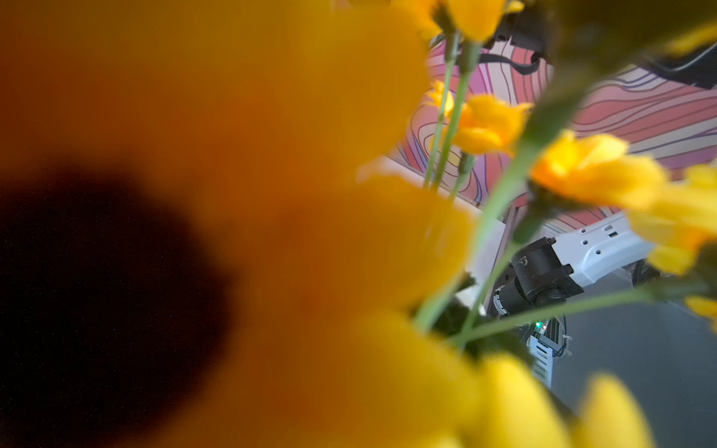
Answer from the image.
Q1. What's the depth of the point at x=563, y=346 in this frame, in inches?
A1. Approximately 17.6in.

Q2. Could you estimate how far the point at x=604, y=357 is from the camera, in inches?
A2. I'd estimate 17.5in.

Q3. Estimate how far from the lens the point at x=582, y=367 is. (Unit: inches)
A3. 16.8in, roughly.

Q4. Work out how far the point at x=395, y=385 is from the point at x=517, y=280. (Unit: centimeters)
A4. My estimate is 43.5cm.

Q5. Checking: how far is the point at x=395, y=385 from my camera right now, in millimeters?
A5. 70mm.

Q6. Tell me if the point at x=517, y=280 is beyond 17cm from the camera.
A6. yes

